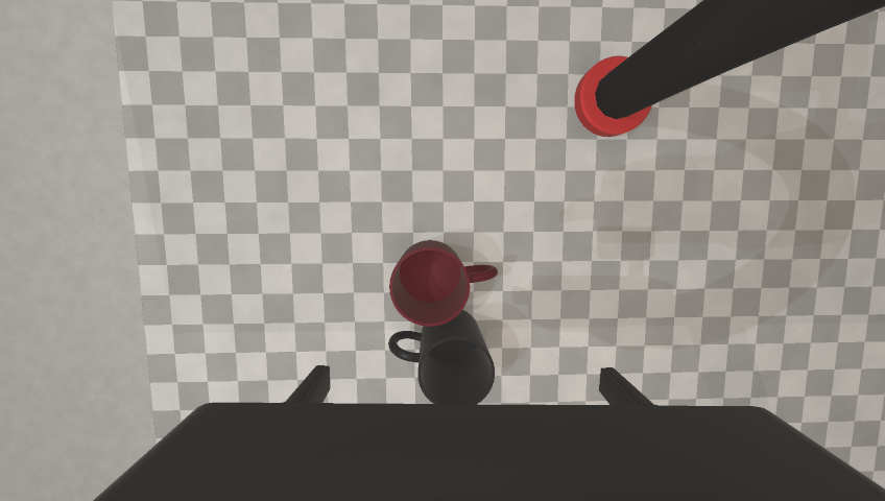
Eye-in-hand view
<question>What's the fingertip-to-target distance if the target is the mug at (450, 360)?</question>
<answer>34.0cm.</answer>
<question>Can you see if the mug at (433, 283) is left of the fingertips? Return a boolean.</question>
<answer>True</answer>
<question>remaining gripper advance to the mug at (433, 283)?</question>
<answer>31.1cm.</answer>
